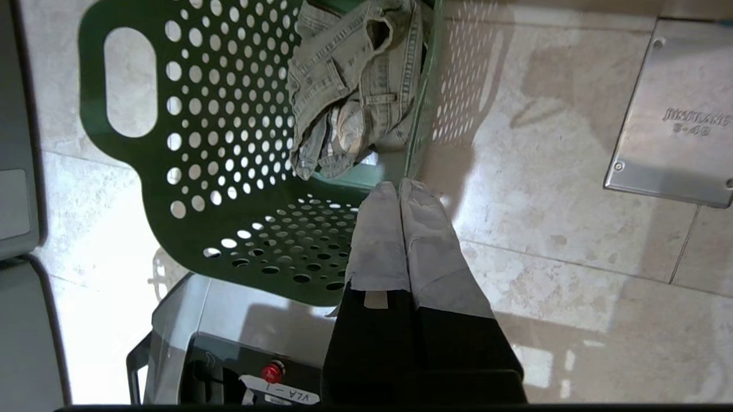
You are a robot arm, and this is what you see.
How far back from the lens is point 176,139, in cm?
42.5 centimeters
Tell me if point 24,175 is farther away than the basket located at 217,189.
yes
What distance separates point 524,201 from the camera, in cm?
57.4 centimeters
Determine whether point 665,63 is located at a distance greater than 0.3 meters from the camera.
yes
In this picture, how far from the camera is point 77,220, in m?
0.937 meters
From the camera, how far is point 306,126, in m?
0.563 meters
